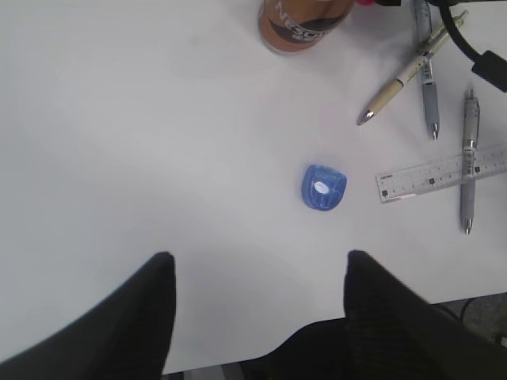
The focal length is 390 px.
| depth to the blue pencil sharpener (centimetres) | 35.1 |
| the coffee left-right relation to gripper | right |
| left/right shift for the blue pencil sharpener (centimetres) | right: 5.8 |
